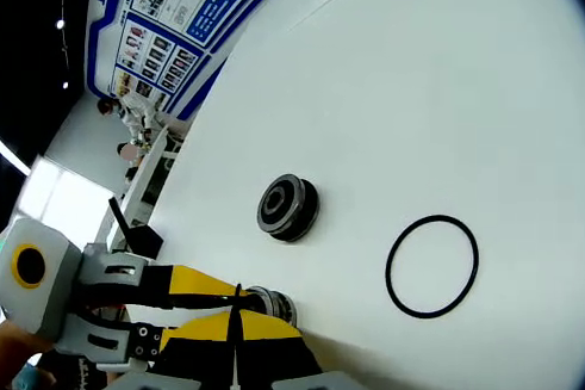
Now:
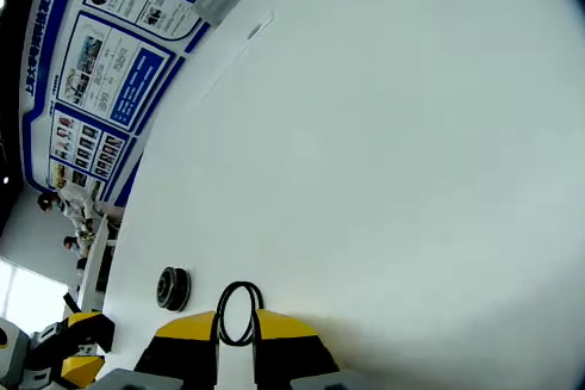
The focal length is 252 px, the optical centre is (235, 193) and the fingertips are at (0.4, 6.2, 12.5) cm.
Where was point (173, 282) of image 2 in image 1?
[299, 197]
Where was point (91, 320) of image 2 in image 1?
[133, 231]
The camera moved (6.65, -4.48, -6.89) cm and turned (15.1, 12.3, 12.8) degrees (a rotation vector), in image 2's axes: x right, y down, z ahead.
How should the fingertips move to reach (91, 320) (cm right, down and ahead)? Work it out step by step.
In image 1: (133, 231)
Lens distortion: too large to triangulate
Estimated depth ≈ 20.0 cm
Right of the camera ≈ -14.6 cm
Down from the camera ≈ 12.7 cm
Offset = (right, down, depth) − fingertips = (-14.6, 12.7, 20.0) − (0.4, 6.2, 12.5) = (-15.0, 6.5, 7.5) cm
Between the fingers? no
